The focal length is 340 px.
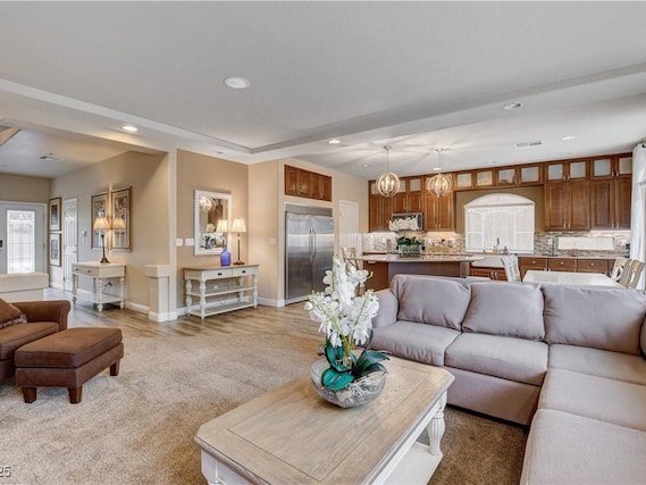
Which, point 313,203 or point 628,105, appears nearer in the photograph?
point 628,105

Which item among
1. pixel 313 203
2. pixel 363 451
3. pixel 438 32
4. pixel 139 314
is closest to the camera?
pixel 363 451

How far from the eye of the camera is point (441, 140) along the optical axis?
5.09m

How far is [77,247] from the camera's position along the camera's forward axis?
696cm

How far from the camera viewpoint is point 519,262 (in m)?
6.79

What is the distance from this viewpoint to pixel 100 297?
212 inches

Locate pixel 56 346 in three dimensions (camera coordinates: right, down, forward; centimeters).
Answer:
(-200, 78, 245)

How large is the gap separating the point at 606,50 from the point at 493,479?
3.05 m

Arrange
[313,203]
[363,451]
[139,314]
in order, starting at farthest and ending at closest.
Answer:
[313,203] > [139,314] > [363,451]

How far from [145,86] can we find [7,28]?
3.30 ft

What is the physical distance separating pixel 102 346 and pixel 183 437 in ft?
3.88

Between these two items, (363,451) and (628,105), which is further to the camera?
(628,105)

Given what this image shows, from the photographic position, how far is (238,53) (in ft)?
8.38

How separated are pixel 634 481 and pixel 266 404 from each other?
138 cm

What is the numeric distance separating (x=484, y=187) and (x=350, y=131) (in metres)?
4.35

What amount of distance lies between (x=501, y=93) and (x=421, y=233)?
5041mm

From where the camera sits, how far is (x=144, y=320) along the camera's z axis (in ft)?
16.1

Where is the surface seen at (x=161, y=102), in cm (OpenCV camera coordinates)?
(-168, -145, 343)

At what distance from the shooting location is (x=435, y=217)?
7.84 m

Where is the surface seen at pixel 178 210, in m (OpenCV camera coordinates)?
(-2.22, -0.49, 5.09)

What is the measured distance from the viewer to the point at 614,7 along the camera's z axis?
2.14 meters

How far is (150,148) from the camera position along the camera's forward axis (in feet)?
15.7
